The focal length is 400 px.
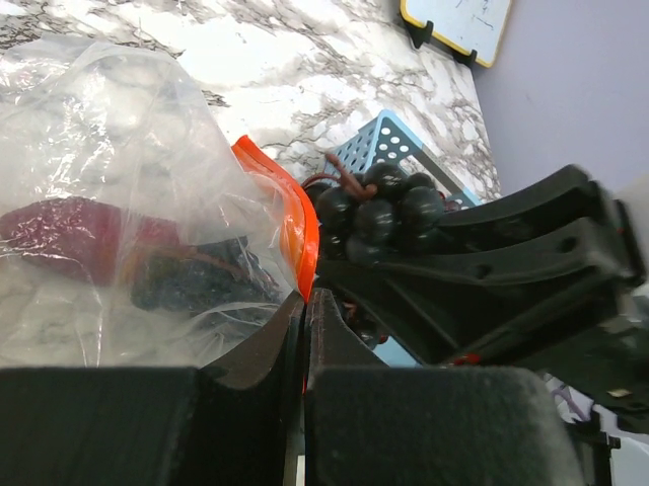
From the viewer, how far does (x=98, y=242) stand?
0.829 ft

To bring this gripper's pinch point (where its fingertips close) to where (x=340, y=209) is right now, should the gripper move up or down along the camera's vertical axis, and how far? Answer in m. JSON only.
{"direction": "up", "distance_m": 0.035}

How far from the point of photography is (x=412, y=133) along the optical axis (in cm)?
40.1

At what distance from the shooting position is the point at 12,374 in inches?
1.30

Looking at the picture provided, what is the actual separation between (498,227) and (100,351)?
24.5 cm

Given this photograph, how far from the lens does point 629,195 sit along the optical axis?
0.17 meters

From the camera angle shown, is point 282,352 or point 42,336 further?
point 42,336

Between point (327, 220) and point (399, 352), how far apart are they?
0.27 metres

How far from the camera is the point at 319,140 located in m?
0.43

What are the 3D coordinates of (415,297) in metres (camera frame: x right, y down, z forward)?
(0.041, 0.023, 0.189)

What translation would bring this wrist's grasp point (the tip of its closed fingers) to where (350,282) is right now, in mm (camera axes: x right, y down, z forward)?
(18, -1, 51)

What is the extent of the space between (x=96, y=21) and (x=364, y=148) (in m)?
0.23

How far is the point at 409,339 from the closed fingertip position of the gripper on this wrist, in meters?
0.08

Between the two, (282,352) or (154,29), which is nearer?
(282,352)

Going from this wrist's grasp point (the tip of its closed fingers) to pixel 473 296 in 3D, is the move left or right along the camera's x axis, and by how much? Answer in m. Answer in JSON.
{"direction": "right", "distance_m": 0.072}

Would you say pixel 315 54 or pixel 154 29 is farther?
pixel 315 54

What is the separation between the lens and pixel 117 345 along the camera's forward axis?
0.26 metres

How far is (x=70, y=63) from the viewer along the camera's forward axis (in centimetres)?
27.5

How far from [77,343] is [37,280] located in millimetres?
45

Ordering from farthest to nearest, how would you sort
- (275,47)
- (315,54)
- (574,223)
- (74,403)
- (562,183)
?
(315,54)
(275,47)
(562,183)
(574,223)
(74,403)

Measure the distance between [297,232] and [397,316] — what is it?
9.4 centimetres

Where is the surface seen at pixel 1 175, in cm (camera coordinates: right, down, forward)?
(-19.6, -4.4, 23.6)

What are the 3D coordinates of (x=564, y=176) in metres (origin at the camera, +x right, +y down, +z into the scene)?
(0.102, -0.031, 0.170)

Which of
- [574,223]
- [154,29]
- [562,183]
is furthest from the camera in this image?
[154,29]

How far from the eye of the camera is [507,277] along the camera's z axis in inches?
5.99

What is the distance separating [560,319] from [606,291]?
0.02m

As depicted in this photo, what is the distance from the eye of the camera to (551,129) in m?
0.71
